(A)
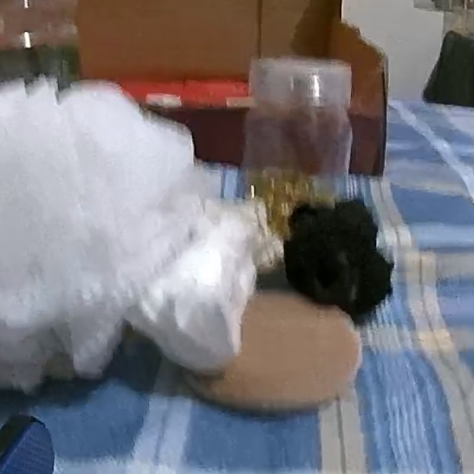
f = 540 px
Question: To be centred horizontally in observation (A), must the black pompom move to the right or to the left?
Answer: left

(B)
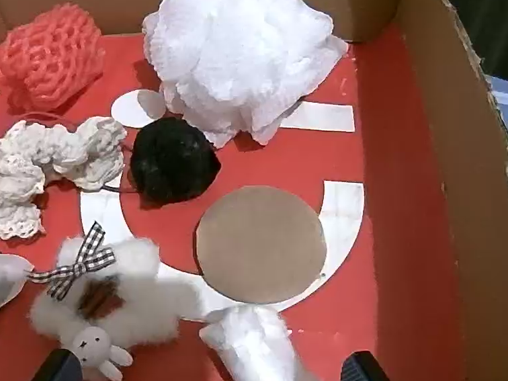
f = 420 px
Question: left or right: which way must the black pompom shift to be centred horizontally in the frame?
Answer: right

